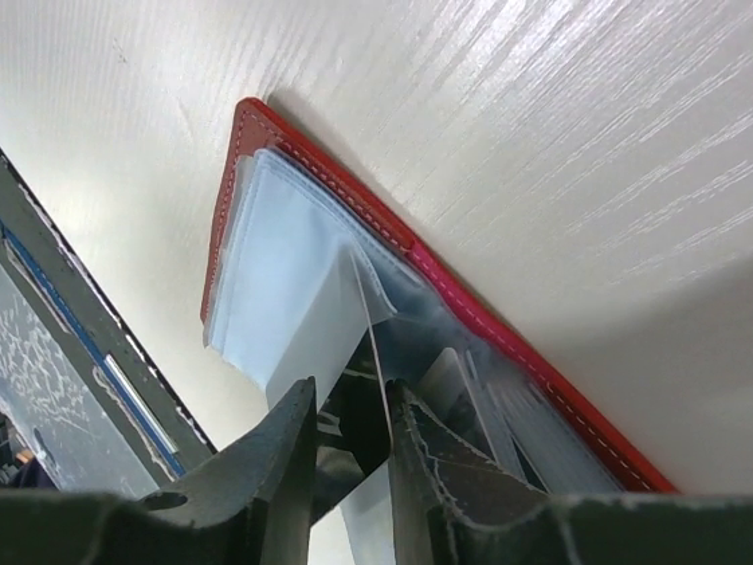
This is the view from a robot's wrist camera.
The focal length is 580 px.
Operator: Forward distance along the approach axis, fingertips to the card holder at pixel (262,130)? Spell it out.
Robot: five centimetres
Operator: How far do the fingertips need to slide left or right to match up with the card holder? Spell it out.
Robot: two centimetres to the left
